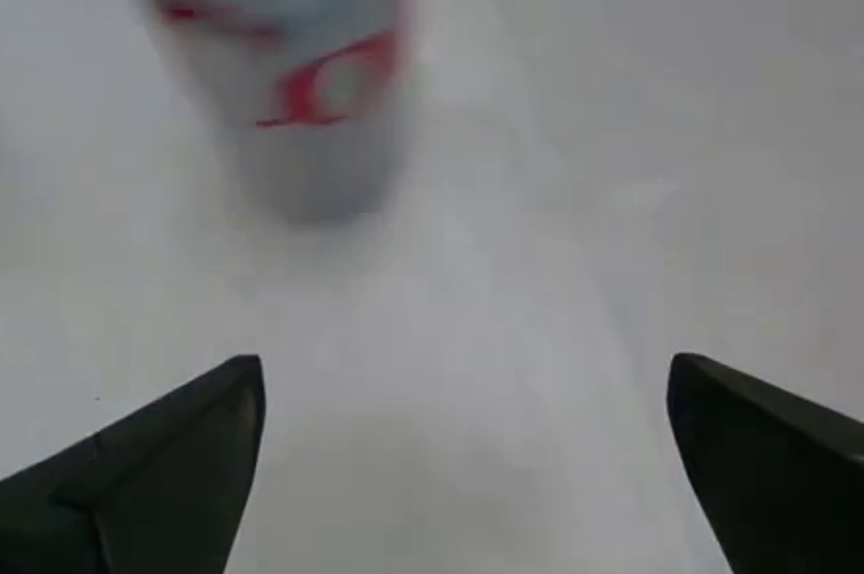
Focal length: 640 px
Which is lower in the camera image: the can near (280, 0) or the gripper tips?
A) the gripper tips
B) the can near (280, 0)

A)

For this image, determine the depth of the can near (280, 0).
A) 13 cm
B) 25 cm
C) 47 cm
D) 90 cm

A)

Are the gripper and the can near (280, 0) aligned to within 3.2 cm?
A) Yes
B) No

B)

